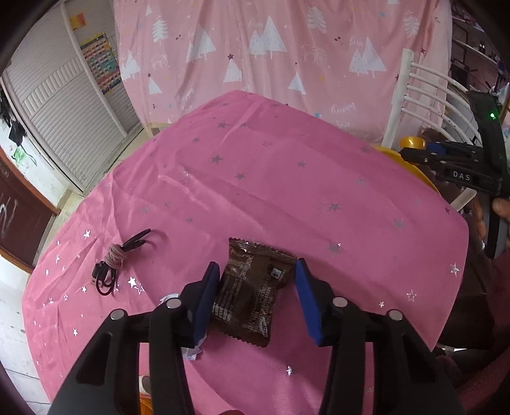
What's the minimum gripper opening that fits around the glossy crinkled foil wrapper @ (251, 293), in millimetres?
34 mm
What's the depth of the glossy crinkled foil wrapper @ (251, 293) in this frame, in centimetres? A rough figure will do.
11 cm
